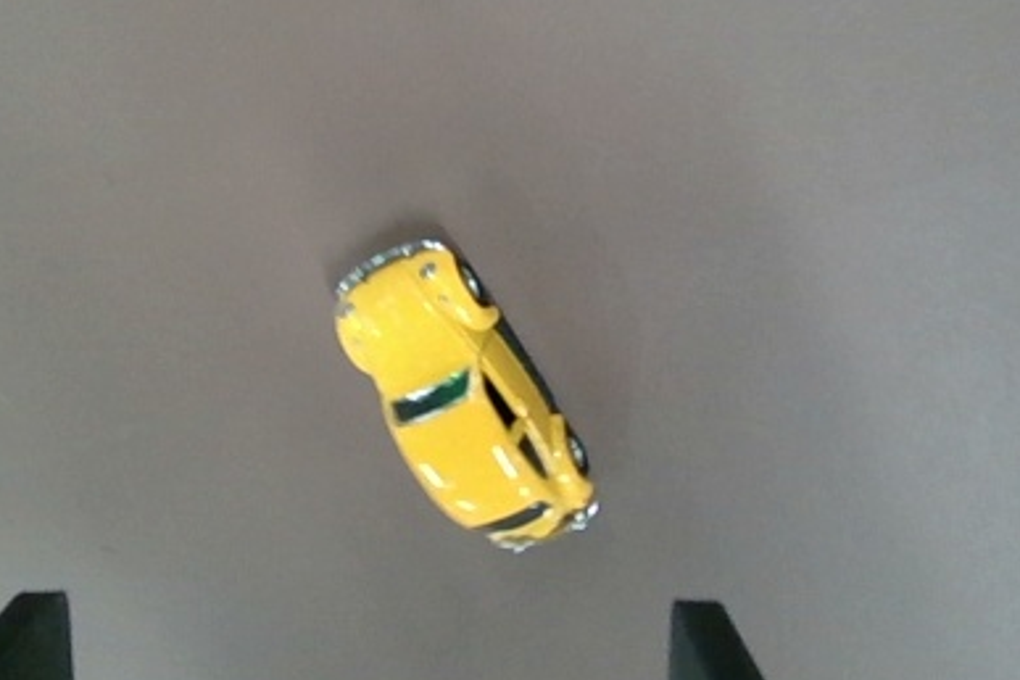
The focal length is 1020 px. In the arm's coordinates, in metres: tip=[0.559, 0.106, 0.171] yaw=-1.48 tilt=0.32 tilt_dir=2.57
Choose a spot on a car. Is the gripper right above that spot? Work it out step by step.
Car: pixel (462, 396)
Going straight down, the gripper lands at: (511, 250)
Gap right in the picture ≈ -0.010 m
Gap up in the picture ≈ -0.034 m
Picture right, in the arm's axes = (cos(yaw), sin(yaw)) = (cos(-1.48), sin(-1.48)) = (0.091, -0.996)
Picture up, in the arm's axes = (-sin(yaw), cos(yaw)) = (0.996, 0.091)
Move = gap right × picture right + gap up × picture up = -0.010 × (0.091, -0.996) + (-0.034) × (0.996, 0.091) = (-0.035, 0.007) m
Target = tip + move = (0.559, 0.106) + (-0.035, 0.007) = (0.524, 0.113) m
Length of the move = √((-0.035)² + 0.007²) = 0.036 m
Lined up (within 0.02 m)? 0.036 ≥ 0.02, so no
